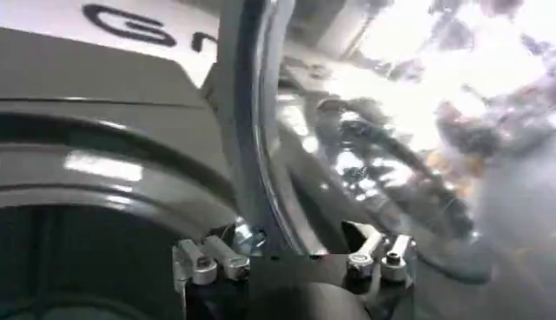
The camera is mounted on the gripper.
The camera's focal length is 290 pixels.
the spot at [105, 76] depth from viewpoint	0.419 meters
